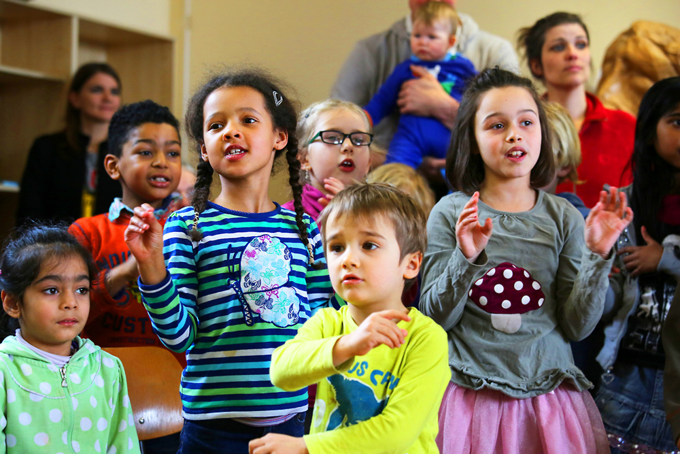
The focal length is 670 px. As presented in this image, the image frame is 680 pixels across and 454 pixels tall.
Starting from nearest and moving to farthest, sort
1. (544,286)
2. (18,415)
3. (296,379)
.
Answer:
(296,379)
(18,415)
(544,286)

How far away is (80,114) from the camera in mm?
3490

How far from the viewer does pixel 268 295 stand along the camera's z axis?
1.39 meters

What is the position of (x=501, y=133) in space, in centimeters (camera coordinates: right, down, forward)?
(40, -23, 166)

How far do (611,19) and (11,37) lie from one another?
3.84 metres

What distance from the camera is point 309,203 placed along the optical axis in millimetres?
2059

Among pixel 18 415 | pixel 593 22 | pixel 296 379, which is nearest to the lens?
pixel 296 379

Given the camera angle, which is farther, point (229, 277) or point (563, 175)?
point (563, 175)

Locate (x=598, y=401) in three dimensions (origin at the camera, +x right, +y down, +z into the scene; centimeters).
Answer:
(77, 52, 201)

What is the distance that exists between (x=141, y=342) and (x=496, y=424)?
3.25 ft

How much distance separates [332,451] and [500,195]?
87cm

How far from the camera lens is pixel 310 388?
5.76ft

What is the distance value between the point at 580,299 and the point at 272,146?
788 millimetres

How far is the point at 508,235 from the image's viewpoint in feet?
5.31

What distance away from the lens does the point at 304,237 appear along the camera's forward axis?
4.88 feet

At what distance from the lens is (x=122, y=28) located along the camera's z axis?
4125mm

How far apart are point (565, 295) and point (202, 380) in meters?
0.88

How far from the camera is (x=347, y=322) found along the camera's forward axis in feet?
4.06

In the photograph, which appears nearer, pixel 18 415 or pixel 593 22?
pixel 18 415

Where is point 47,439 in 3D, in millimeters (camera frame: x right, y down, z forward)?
(-583, 424, 1338)

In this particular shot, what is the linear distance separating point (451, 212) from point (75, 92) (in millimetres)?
2586

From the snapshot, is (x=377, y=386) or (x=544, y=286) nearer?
(x=377, y=386)

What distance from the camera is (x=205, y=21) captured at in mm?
4383
